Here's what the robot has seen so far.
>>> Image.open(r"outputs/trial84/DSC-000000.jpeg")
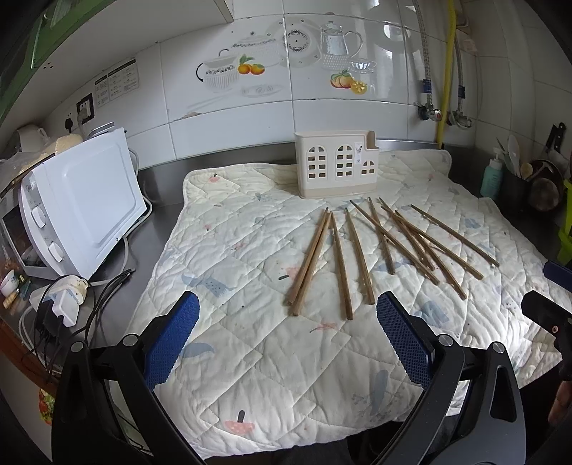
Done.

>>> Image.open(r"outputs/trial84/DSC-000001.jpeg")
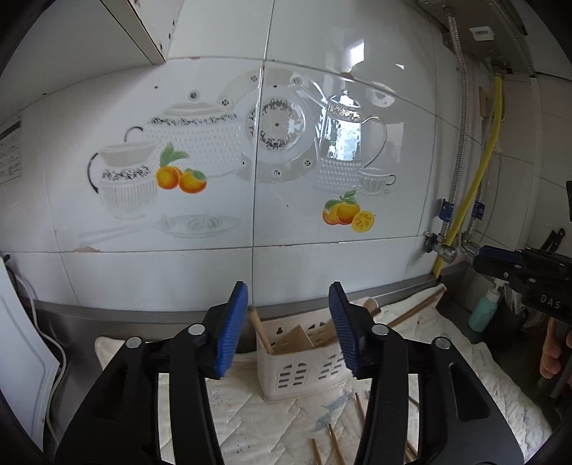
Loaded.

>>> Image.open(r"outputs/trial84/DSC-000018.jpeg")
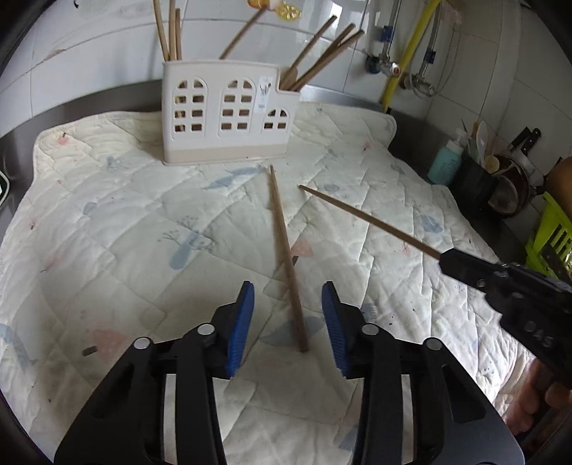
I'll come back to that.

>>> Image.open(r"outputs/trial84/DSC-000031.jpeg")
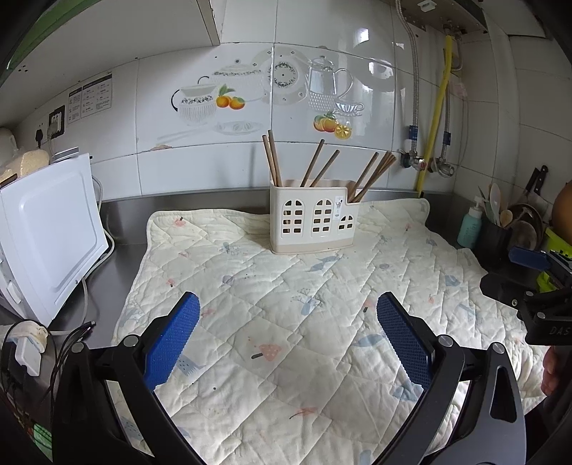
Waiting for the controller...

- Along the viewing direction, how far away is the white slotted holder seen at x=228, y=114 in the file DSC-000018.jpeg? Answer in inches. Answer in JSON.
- {"answer_in": 9.8}
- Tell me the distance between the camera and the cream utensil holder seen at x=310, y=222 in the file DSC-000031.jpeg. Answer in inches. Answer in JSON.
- {"answer_in": 17.5}
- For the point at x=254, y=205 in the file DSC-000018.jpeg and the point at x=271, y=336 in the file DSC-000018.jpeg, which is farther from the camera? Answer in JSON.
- {"answer": "point at x=254, y=205 in the file DSC-000018.jpeg"}
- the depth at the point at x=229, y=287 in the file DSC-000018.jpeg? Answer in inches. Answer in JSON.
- {"answer_in": 6.1}
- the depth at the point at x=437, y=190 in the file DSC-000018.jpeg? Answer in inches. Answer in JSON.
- {"answer_in": 14.4}
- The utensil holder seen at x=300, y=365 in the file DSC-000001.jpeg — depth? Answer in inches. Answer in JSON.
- {"answer_in": 9.6}
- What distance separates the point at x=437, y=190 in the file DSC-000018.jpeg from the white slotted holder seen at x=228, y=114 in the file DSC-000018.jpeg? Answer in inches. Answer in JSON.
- {"answer_in": 15.7}
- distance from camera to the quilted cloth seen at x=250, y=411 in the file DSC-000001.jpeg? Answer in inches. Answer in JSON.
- {"answer_in": 9.9}
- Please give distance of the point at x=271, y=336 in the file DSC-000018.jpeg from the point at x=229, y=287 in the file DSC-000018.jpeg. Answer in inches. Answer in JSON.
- {"answer_in": 1.9}
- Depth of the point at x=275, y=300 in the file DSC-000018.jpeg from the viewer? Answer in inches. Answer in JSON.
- {"answer_in": 6.1}
